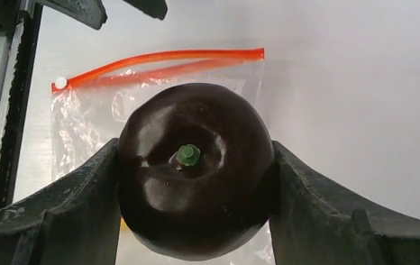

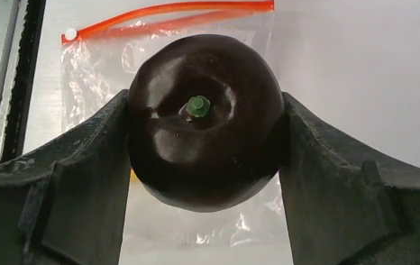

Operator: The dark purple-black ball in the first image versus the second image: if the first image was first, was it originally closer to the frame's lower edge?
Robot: yes
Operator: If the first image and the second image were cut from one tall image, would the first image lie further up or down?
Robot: up
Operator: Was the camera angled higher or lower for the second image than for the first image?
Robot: lower
